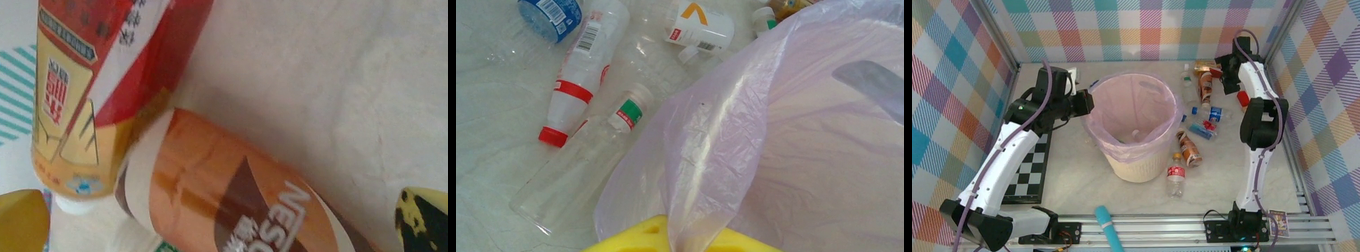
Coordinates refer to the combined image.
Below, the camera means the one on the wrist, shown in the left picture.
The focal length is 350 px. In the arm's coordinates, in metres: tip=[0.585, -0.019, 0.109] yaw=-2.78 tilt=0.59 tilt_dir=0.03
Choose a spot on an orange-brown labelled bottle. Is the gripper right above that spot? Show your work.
Orange-brown labelled bottle: at (273, 216)
Going straight down, the gripper lands at: (320, 104)
Offset right in the picture ≈ -0.004 m
Offset up in the picture ≈ -0.034 m
Picture right, in the arm's axes = (cos(yaw), sin(yaw)) = (cos(-2.78), sin(-2.78)) = (-0.935, -0.354)
Picture up, in the arm's axes = (-sin(yaw), cos(yaw)) = (0.354, -0.935)
Move = offset right * picture right + offset up * picture up = -0.004 * (-0.935, -0.354) + (-0.034) * (0.354, -0.935) = (-0.008, 0.033) m
Target = tip + move = (0.585, -0.019) + (-0.008, 0.033) = (0.577, 0.014) m
Distance to move = sqrt((-0.008)^2 + 0.033^2) = 0.034 m
Lined up (within 0.02 m)? 0.034 >= 0.02, so no
